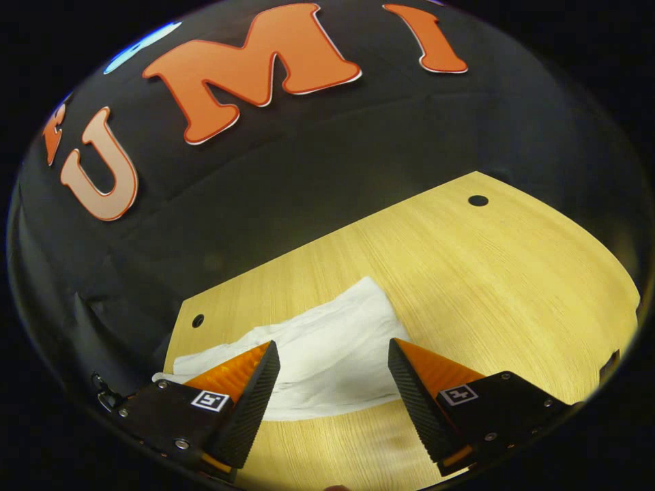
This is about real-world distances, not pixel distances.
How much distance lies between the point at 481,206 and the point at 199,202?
2.195 feet

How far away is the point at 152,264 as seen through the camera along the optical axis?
0.500 m

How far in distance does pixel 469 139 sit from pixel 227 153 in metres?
0.605

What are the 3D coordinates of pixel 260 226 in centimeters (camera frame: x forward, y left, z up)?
(52.0, 16.5, 5.5)

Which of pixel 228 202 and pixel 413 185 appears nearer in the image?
pixel 228 202

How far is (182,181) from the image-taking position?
375 millimetres

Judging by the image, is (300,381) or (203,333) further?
(203,333)

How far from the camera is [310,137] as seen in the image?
38.6cm

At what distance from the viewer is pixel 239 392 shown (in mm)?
76

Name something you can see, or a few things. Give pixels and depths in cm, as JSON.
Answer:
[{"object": "trousers", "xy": [325, 354], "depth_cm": 33.6}, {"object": "table", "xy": [502, 273], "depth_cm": 29.9}]

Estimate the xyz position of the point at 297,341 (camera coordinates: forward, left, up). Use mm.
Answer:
(375, 57, -207)

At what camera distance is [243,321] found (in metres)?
0.463

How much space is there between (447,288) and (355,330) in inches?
7.17

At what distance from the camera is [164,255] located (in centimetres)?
49.4

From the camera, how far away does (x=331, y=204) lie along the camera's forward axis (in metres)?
0.526

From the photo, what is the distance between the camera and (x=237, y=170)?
0.399 meters

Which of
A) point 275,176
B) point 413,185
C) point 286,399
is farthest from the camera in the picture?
point 413,185

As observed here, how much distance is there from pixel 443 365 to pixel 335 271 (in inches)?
15.69
